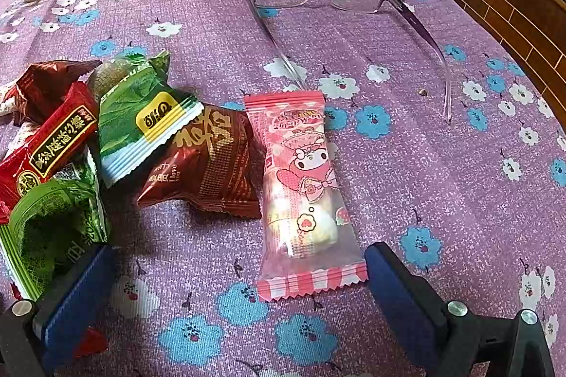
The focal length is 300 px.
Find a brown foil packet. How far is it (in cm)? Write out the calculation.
Position in the image: (204, 167)
Edges: (199, 209), (210, 105)
Apparent size = √((210 - 199)² + (209 - 105)²) = 105 px
Actual size ≈ 4.2 cm
Distance from the camera = focal length × actual size / apparent size = 300 × 4.2 / 105 = 12.0 cm
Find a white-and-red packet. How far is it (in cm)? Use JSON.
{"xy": [312, 248], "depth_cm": 10.1}
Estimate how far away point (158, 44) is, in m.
0.201
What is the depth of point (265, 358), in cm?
8.8
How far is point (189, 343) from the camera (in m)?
0.092
